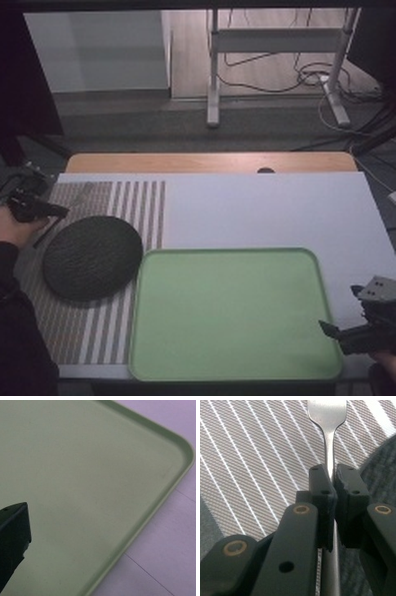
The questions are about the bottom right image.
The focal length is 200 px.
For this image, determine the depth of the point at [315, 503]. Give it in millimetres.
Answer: Approximately 85 mm.
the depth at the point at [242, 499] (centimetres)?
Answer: Approximately 15.0 cm.
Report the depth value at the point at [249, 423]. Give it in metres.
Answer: Approximately 0.157 m.
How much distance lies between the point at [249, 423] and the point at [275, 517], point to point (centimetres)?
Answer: Approximately 7.6 cm.
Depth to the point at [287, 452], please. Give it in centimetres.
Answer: Approximately 15.5 cm.
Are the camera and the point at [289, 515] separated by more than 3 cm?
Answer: Yes.
